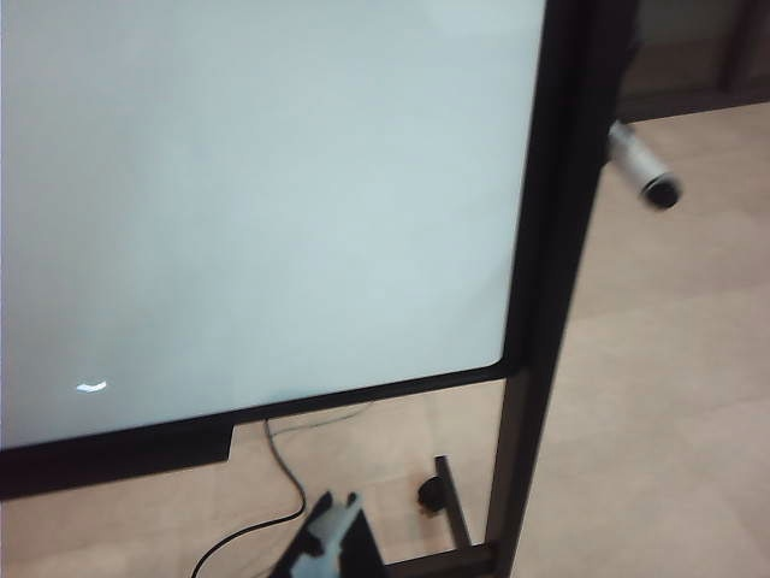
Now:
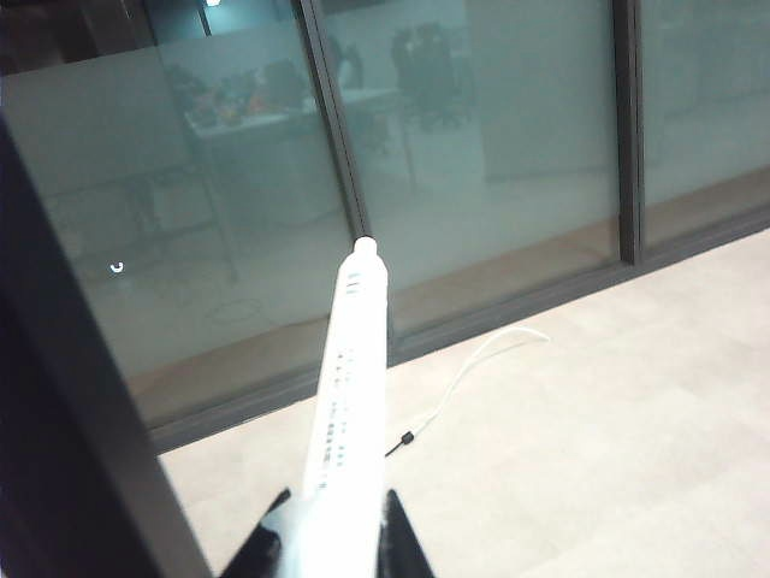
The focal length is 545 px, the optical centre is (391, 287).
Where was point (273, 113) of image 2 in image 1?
out of view
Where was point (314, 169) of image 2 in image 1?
out of view
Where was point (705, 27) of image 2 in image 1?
out of view
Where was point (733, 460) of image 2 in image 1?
[768, 276]
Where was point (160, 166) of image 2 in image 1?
out of view
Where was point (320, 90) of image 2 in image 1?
out of view
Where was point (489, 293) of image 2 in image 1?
hidden
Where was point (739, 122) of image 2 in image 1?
out of view
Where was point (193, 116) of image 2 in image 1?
out of view
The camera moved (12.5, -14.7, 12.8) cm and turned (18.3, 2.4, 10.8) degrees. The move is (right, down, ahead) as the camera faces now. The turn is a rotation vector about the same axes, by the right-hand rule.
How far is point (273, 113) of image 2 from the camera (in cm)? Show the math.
Same point in image 1: out of view, so can't triangulate
Estimated depth ≈ 139.1 cm
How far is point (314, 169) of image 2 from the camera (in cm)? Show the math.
Same point in image 1: out of view, so can't triangulate
Estimated depth ≈ 147.7 cm
